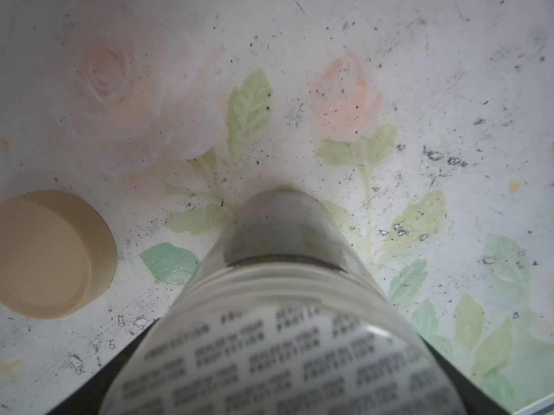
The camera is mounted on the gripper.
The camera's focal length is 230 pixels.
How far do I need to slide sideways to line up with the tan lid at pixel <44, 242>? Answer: Left: 15.6 cm.
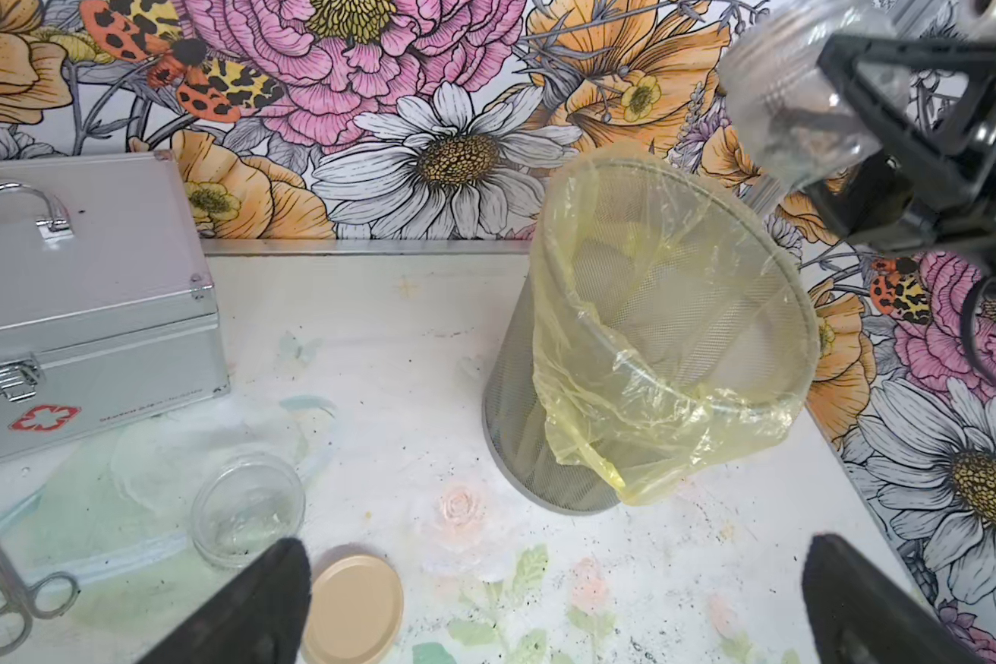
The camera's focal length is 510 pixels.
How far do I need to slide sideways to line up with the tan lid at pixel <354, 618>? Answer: Left: 17.3 cm.
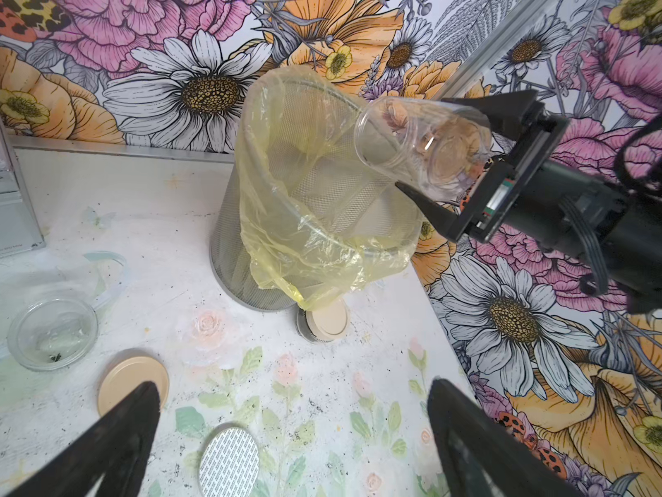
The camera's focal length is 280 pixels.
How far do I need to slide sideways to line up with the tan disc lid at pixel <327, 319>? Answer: Right: 4.9 cm.
